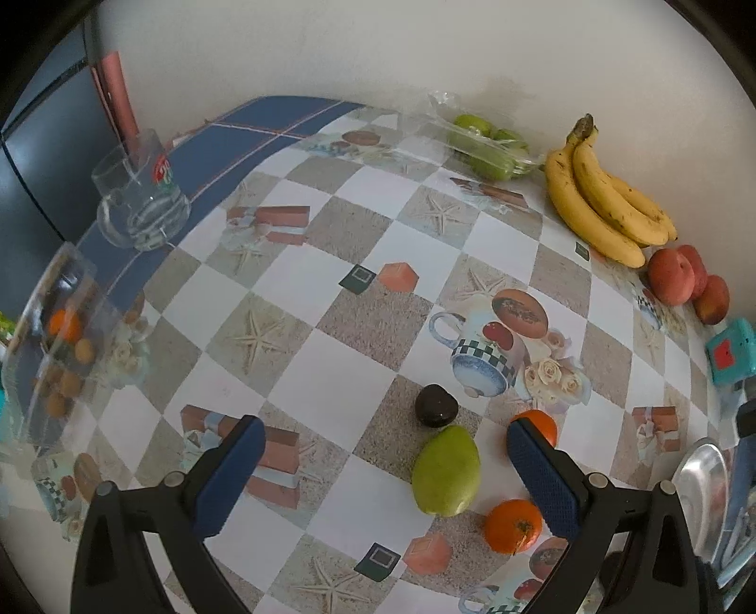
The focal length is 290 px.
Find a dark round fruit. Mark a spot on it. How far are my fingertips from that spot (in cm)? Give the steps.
Where the fingertips would meet: pixel (382, 407), depth ≈ 13.1 cm
Dark round fruit: pixel (436, 405), depth ≈ 17.0 cm
Forward = object depth − fingertip depth = 17.0 − 13.1 = 3.9 cm
Right of the fingertips ≈ 3.2 cm
Down from the fingertips ≈ 1.0 cm
Total distance = √(forward² + right² + down²) = √(3.9² + 3.2² + 1.0²) = 5.1 cm
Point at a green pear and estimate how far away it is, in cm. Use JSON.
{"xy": [445, 470], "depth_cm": 14.0}
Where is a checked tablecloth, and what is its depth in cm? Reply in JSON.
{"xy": [331, 364], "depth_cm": 19.8}
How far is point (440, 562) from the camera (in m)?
0.141
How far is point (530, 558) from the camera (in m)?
0.140
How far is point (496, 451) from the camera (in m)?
0.177
